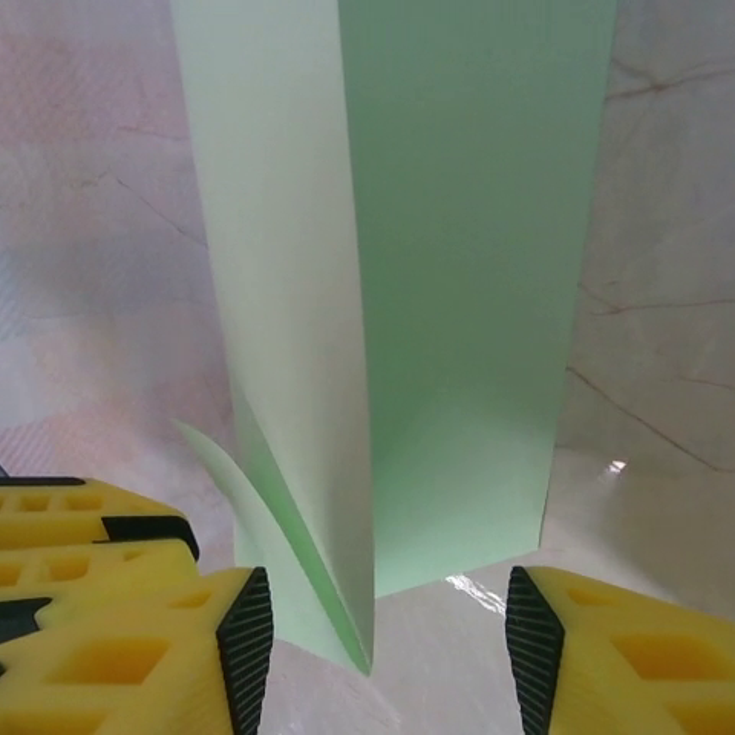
Operator: offset fingertips→the paper at 478,230, gripper frame, all three axes
Robot: right by 14 mm, up by 51 mm, forward by 26 mm
